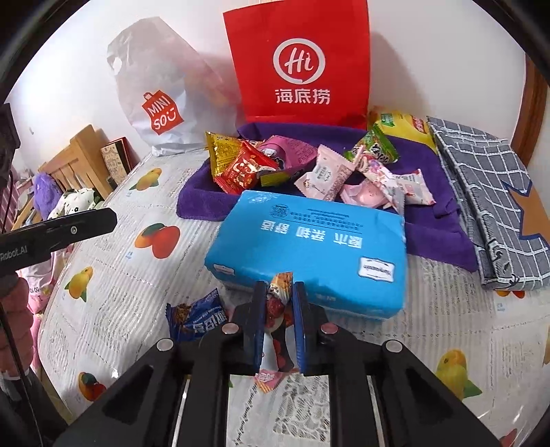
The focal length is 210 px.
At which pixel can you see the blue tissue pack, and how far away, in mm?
(309,254), 149 mm

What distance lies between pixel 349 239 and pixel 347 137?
0.811 ft

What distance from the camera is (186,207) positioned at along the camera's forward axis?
0.866 ft

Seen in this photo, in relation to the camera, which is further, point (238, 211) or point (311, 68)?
point (311, 68)

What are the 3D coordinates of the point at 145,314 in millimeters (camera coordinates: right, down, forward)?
(-149, 90, 189)

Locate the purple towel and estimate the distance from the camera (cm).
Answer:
(203, 199), 24.6 cm

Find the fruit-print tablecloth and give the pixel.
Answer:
(113, 292)

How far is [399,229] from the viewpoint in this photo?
15.4 centimetres

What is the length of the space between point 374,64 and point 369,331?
47.0 centimetres

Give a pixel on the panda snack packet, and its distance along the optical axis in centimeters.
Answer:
(277, 311), 10.6 centimeters

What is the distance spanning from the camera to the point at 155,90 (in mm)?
275

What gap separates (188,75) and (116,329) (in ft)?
1.327

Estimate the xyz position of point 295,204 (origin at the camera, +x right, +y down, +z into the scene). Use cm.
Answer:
(1.3, -2.5, 17.9)

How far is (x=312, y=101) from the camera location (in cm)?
30.4

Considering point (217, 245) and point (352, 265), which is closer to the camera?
point (352, 265)

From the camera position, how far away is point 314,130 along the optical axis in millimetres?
335

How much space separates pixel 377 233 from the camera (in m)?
0.152

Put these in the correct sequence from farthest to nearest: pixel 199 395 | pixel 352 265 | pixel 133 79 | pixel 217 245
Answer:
pixel 133 79 > pixel 217 245 > pixel 352 265 > pixel 199 395

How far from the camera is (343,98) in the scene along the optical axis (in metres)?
0.281

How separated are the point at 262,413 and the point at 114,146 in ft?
2.914

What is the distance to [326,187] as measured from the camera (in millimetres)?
242
